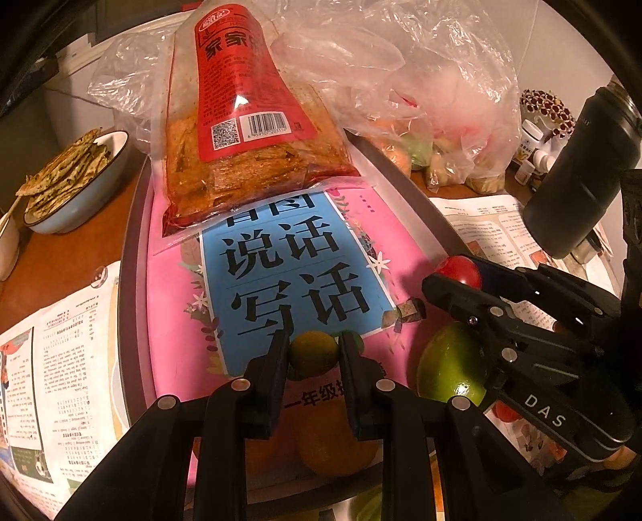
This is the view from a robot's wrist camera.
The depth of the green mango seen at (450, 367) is 10.1 cm.
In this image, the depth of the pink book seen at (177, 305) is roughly 14.5 cm.
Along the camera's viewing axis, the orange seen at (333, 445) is 8.6 cm out.
